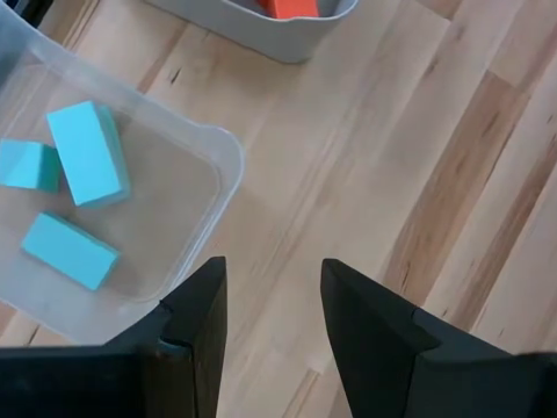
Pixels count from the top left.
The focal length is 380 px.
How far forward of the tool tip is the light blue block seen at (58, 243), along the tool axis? 13.7 cm ahead.
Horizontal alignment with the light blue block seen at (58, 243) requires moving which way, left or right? Pretty sure it's left.
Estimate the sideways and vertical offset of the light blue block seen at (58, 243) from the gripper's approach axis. Move 14.2 cm left and 5.2 cm down.
